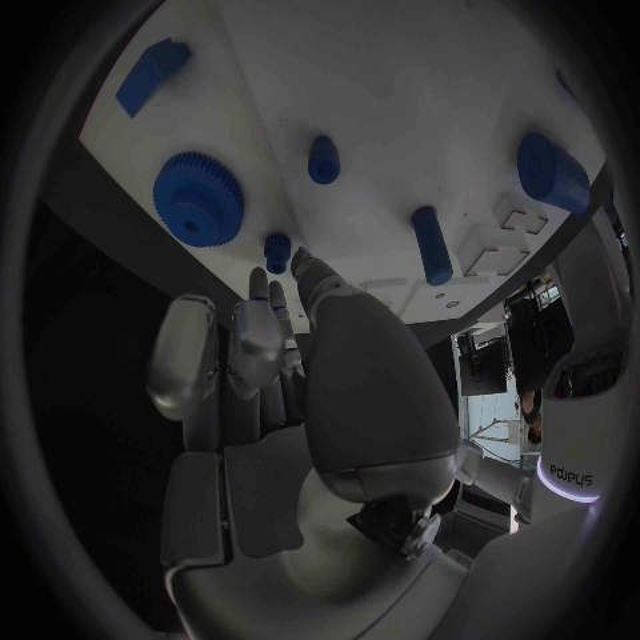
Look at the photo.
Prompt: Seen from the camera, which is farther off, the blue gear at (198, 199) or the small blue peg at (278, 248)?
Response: small blue peg

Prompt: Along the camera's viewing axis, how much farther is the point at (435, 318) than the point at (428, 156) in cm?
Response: 23.6

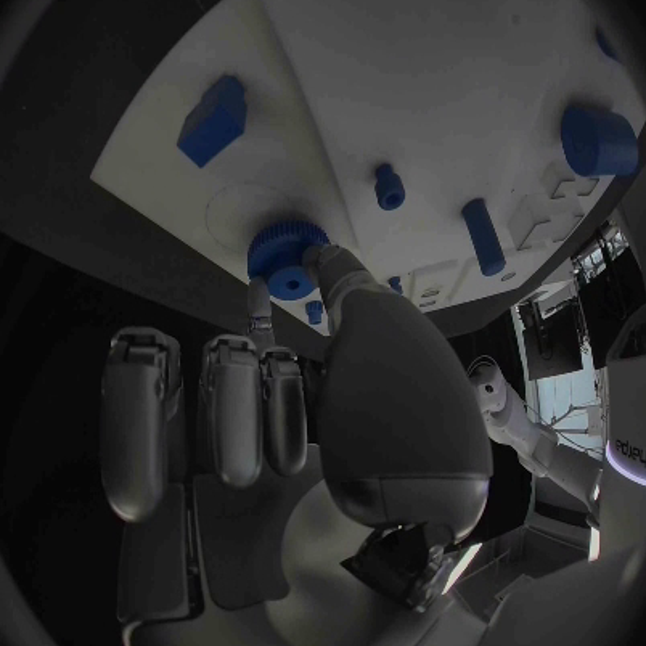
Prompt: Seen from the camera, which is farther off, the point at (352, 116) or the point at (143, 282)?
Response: point at (143, 282)

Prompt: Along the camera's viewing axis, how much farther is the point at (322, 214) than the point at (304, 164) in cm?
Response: 3.5

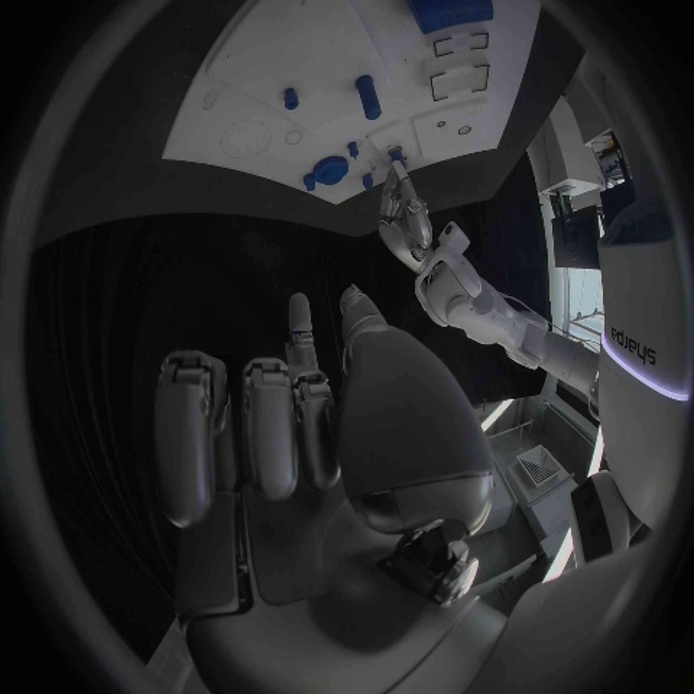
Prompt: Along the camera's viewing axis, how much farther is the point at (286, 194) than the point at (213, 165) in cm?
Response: 15.0

